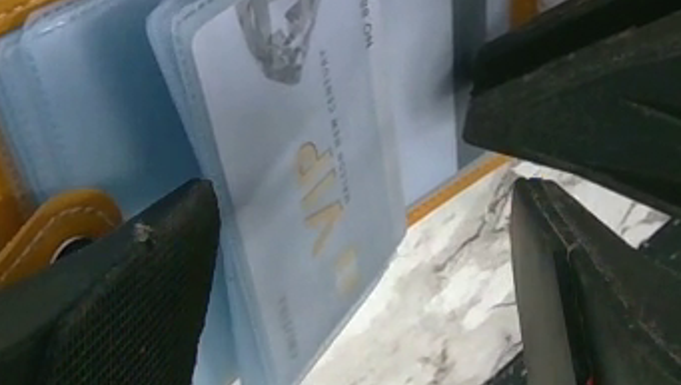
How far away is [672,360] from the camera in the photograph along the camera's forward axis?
0.238 ft

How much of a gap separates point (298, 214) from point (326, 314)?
1.18 inches

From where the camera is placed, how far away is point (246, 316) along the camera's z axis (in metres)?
0.173

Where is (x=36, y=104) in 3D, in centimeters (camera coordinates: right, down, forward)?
(-4.8, -1.4, 14.0)

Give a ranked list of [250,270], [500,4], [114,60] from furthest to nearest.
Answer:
1. [500,4]
2. [250,270]
3. [114,60]

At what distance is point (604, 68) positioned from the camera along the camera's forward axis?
0.184 metres

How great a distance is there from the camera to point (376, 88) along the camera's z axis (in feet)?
0.619

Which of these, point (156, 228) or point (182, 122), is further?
point (182, 122)

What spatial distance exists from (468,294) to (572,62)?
0.106 meters

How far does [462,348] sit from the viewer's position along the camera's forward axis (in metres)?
0.286

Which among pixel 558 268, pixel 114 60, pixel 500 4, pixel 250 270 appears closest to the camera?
pixel 558 268

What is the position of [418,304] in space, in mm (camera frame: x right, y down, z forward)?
(24, 33, 261)

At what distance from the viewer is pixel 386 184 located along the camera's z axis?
0.202m

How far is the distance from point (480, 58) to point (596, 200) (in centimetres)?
10.9

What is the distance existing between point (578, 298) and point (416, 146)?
0.125 meters

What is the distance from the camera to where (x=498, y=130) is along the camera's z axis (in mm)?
204

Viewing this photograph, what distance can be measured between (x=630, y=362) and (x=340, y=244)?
11.7 cm

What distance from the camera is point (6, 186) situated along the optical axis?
0.474ft

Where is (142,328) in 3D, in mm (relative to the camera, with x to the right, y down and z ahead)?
(-24, 16, 109)

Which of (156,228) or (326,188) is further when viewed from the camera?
(326,188)

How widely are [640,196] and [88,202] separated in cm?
12.5

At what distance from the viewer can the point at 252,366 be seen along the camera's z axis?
182mm

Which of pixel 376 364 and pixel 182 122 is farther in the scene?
pixel 376 364
